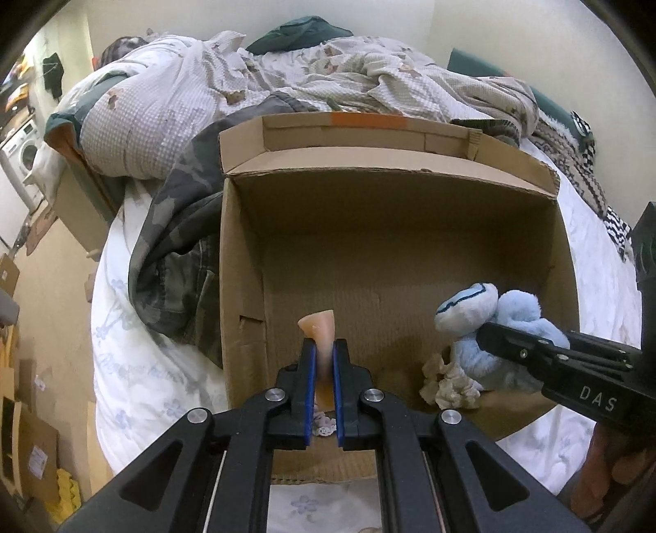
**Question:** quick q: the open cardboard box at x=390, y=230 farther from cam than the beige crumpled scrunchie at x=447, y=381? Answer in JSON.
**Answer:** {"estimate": true}

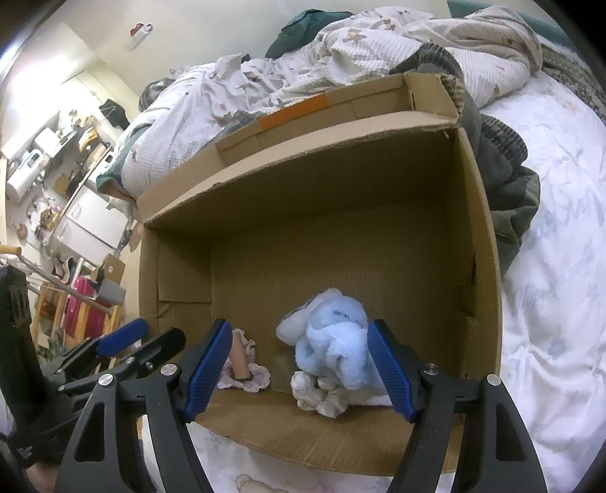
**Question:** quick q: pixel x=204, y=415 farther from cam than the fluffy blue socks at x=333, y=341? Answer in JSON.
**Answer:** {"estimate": true}

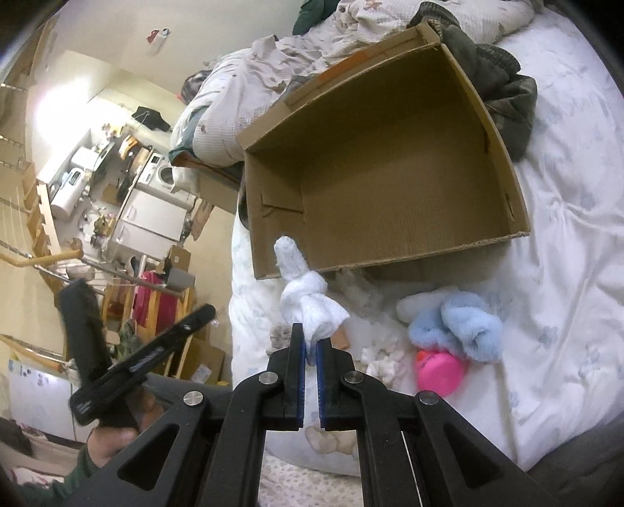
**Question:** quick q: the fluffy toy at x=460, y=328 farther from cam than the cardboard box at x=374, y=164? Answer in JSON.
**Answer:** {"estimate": false}

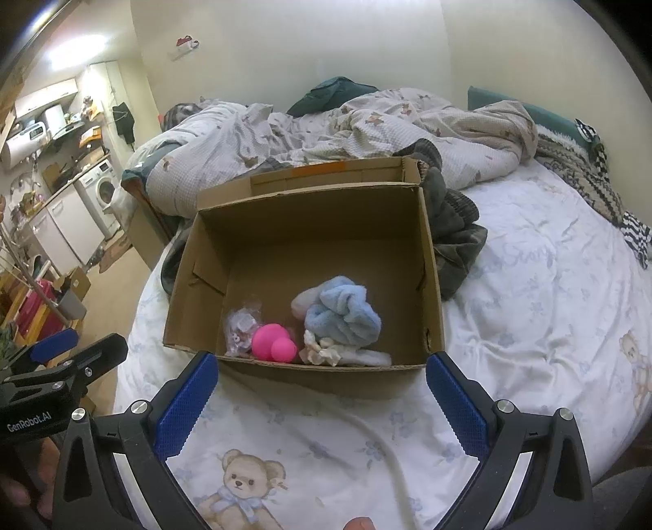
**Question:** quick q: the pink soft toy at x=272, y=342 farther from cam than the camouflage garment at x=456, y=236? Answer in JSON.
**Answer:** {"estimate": false}

